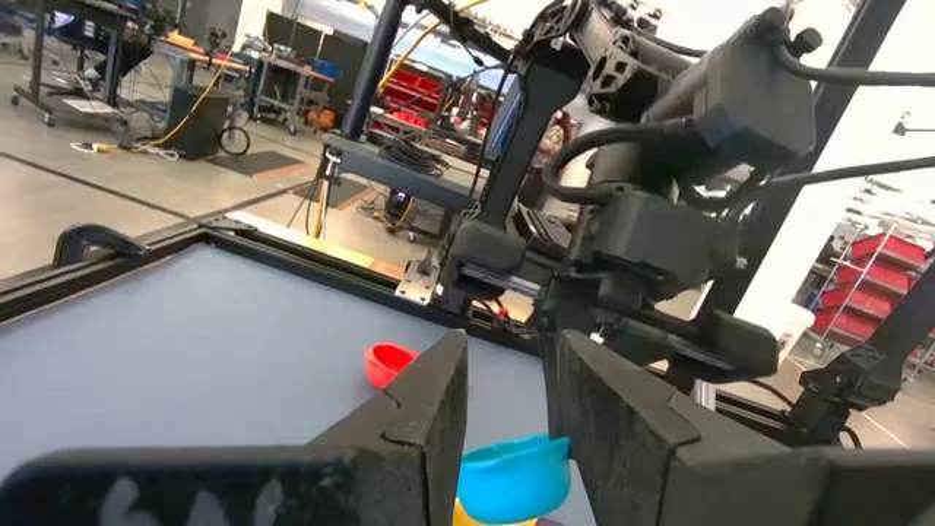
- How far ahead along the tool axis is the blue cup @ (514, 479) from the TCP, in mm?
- Approx. 74 mm.
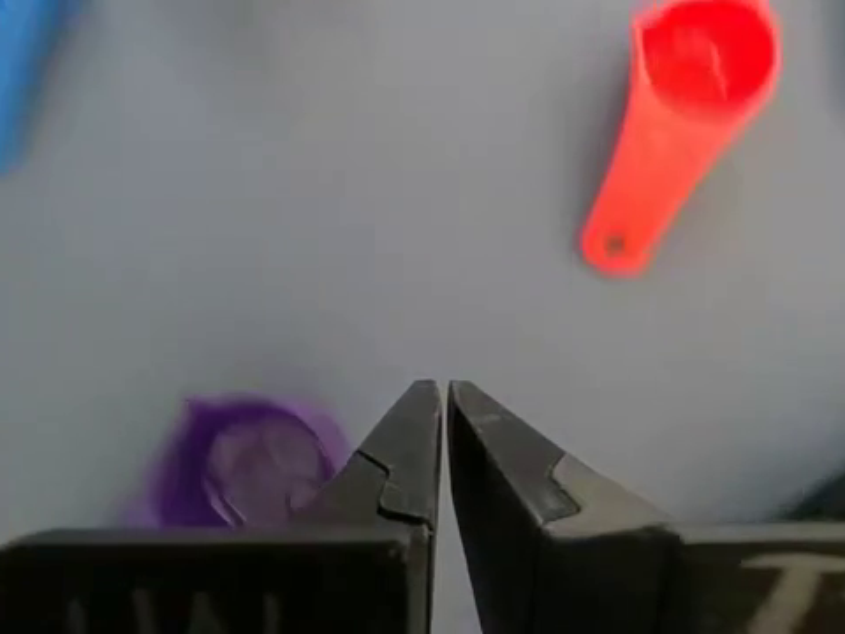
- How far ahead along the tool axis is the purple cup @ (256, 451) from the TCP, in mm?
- Approx. 138 mm.
